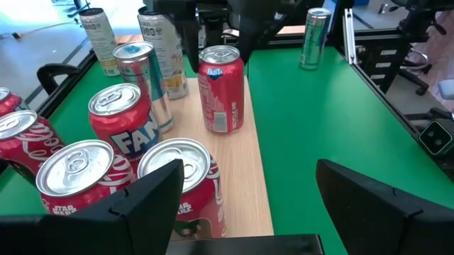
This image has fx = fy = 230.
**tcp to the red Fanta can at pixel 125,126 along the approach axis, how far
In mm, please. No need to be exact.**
120 millimetres

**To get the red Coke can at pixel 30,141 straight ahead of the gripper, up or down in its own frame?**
down

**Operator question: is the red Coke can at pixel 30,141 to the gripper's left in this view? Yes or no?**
yes

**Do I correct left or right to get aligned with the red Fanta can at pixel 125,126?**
left

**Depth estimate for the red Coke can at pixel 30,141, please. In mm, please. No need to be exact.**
283 millimetres

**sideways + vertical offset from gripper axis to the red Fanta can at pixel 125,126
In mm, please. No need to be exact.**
left 115 millimetres, down 20 millimetres

